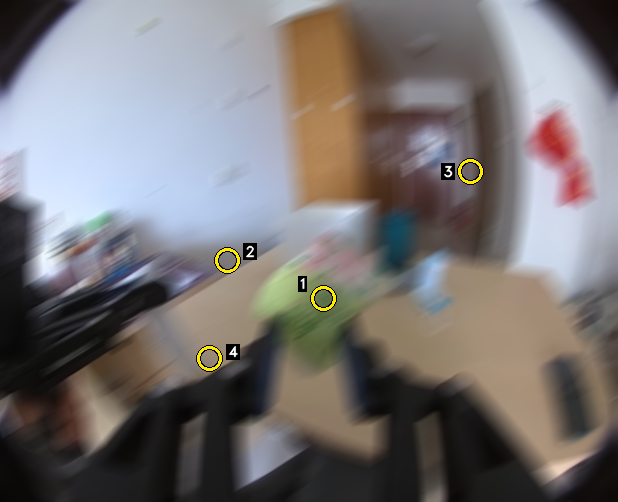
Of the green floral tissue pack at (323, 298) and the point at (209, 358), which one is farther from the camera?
It's the point at (209, 358).
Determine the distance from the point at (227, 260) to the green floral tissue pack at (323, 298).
My estimate is 4.7 ft.
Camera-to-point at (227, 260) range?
About 4.8 ft.
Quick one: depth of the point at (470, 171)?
About 9.7 ft.
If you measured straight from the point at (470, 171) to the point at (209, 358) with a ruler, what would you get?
Somewhere around 13.5 ft.
